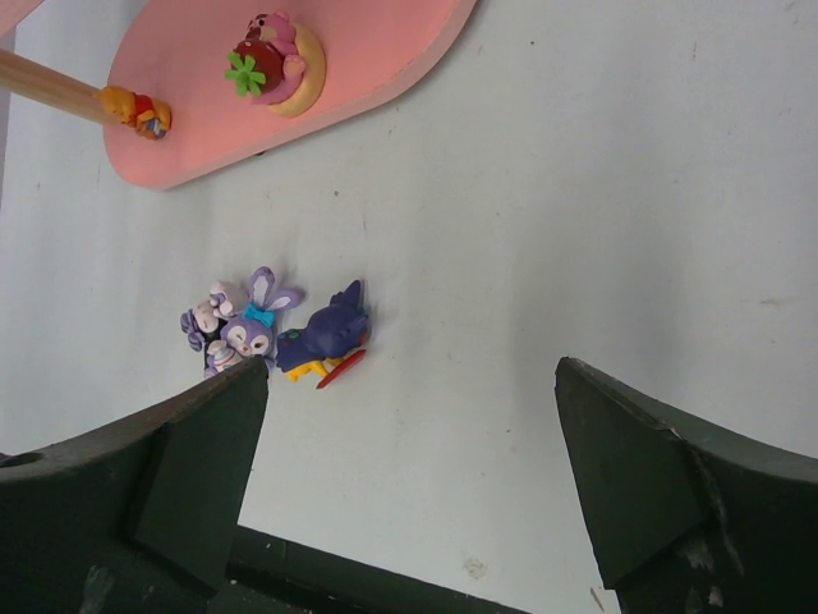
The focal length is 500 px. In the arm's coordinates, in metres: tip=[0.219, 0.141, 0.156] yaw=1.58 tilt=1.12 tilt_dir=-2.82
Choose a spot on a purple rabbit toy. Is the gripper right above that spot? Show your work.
Purple rabbit toy: pixel (248, 333)
Going straight down, the gripper lands at: (555, 372)
Error right in the picture ≈ -0.206 m
Error up in the picture ≈ 0.030 m
Picture right, in the arm's axes = (cos(yaw), sin(yaw)) = (cos(1.58), sin(1.58)) = (-0.009, 1.000)
Picture up, in the arm's axes = (-sin(yaw), cos(yaw)) = (-1.000, -0.009)
Move = error right × picture right + error up × picture up = -0.206 × (-0.009, 1.000) + 0.030 × (-1.000, -0.009) = (-0.028, -0.206) m
Goal = tip + move = (0.219, 0.141) + (-0.028, -0.206) = (0.191, -0.065) m
Distance to move = √((-0.028)² + (-0.206)²) = 0.208 m
Lined up (within 0.02 m)? 0.208 ≥ 0.02, so no
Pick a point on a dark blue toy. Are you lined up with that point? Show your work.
Dark blue toy: pixel (336, 329)
Going straight down, the gripper lands at: (555, 372)
Error right in the picture ≈ -0.121 m
Error up in the picture ≈ 0.027 m
Picture right, in the arm's axes = (cos(yaw), sin(yaw)) = (cos(1.58), sin(1.58)) = (-0.009, 1.000)
Picture up, in the arm's axes = (-sin(yaw), cos(yaw)) = (-1.000, -0.009)
Move = error right × picture right + error up × picture up = -0.121 × (-0.009, 1.000) + 0.027 × (-1.000, -0.009) = (-0.026, -0.121) m
Goal = tip + move = (0.219, 0.141) + (-0.026, -0.121) = (0.193, 0.020) m
Distance to move = √((-0.026)² + (-0.121)²) = 0.124 m
Lined up (within 0.02 m)? 0.124 ≥ 0.02, so no
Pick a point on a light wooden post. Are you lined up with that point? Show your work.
Light wooden post: pixel (30, 79)
Going straight down, the gripper lands at: (555, 372)
Error right in the picture ≈ -0.380 m
Error up in the picture ≈ 0.240 m
Picture right, in the arm's axes = (cos(yaw), sin(yaw)) = (cos(1.58), sin(1.58)) = (-0.009, 1.000)
Picture up, in the arm's axes = (-sin(yaw), cos(yaw)) = (-1.000, -0.009)
Move = error right × picture right + error up × picture up = -0.380 × (-0.009, 1.000) + 0.240 × (-1.000, -0.009) = (-0.237, -0.382) m
Goal = tip + move = (0.219, 0.141) + (-0.237, -0.382) = (-0.018, -0.241) m
Distance to move = √((-0.237)² + (-0.382)²) = 0.450 m
Lined up (within 0.02 m)? 0.450 ≥ 0.02, so no
